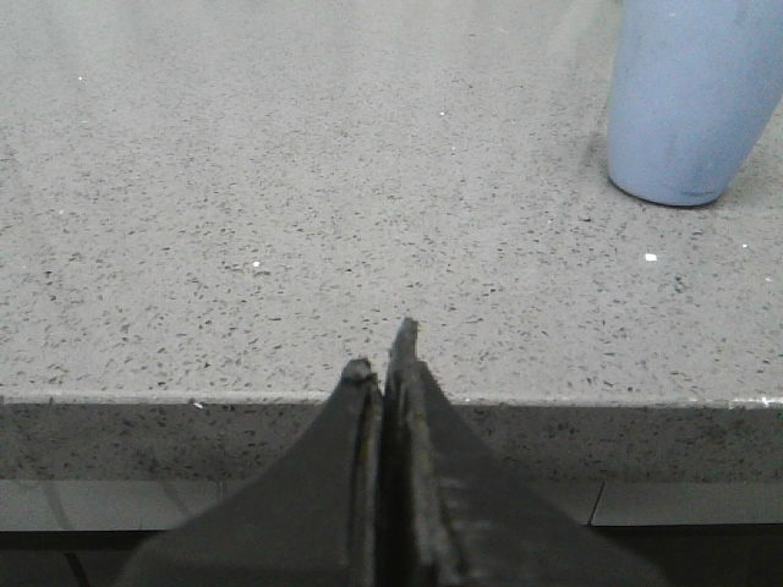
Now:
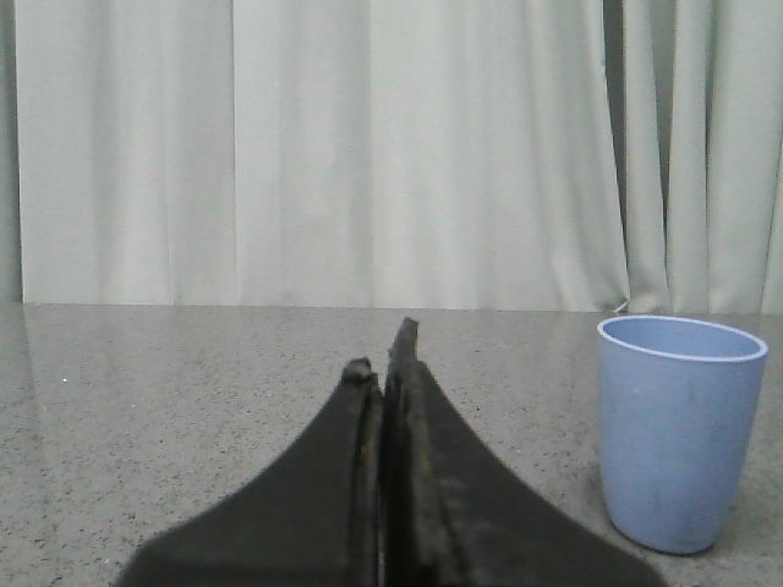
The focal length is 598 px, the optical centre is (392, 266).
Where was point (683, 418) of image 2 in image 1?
[722, 45]
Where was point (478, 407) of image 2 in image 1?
[471, 85]
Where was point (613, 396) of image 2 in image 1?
[640, 27]
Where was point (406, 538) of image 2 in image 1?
on the gripper
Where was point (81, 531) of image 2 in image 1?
[31, 188]
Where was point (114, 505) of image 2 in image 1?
[66, 166]
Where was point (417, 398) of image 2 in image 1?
on the gripper
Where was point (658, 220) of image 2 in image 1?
out of view
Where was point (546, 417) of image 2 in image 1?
[546, 94]
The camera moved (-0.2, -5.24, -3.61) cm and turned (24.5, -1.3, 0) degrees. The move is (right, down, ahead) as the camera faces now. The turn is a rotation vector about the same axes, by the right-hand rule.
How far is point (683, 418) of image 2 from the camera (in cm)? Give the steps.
Match in image 1: (722, 45)
Lens distortion: small
Without the rotation = (722, 45) rotated by (-24.5, 1.3, 0) degrees = (719, 309)
Disparity in y = 309 - 418 = -109 px
Pixels from centre = 309 - 266 = 43 px
Depth = (focal length * move down - pixels from centre * move ahead) / disparity = (598 * (-5.24) - 43 * (-3.61)) / (-109) = (-3133.52 - (-155.23)) / (-109) = -2978.29 / (-109) = 27.3 cm
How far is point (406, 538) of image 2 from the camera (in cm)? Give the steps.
Match in image 1: it moves with the camera, so can't triangulate
Depth by eye ≈ 7.9 cm
